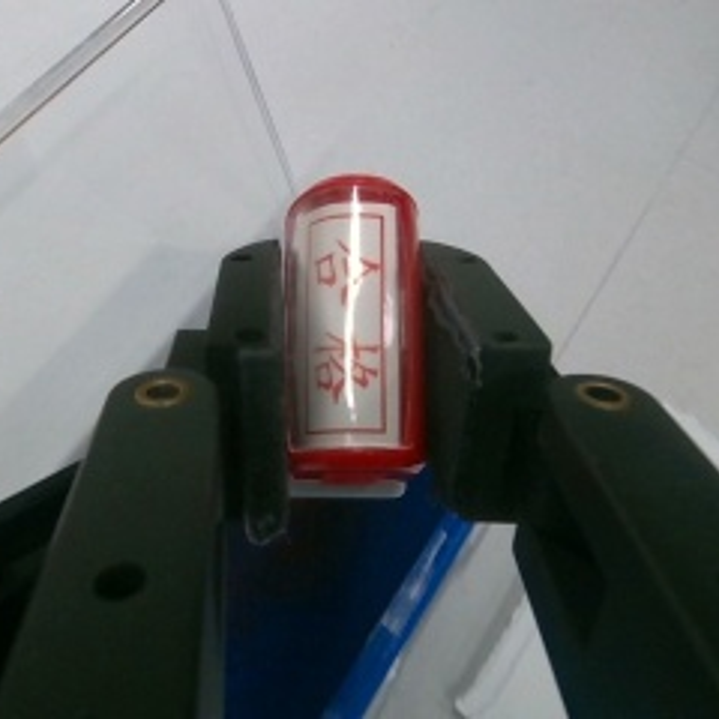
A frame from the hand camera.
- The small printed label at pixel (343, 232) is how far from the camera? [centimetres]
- 10 cm
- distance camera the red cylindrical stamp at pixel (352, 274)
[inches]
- 4 in
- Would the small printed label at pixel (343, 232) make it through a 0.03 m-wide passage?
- yes
